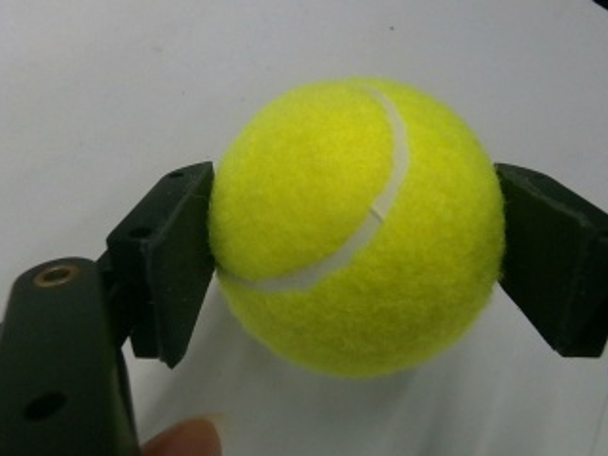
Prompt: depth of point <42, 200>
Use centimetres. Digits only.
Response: 13.2

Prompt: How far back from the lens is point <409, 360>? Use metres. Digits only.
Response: 0.087

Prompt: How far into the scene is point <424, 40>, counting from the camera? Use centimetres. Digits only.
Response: 19.2

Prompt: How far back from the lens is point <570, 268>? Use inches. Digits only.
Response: 3.0

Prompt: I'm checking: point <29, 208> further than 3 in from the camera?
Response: yes

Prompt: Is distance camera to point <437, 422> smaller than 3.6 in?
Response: no

